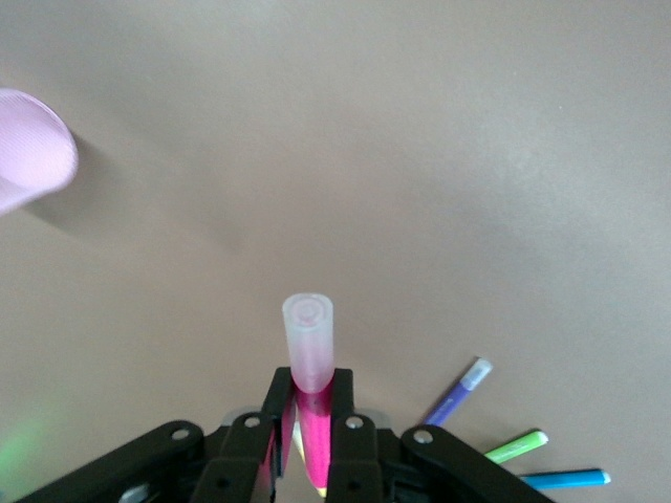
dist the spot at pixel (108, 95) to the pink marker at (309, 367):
300 mm.
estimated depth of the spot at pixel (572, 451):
500 mm.
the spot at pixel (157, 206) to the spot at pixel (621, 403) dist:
541 mm.
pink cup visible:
Y.
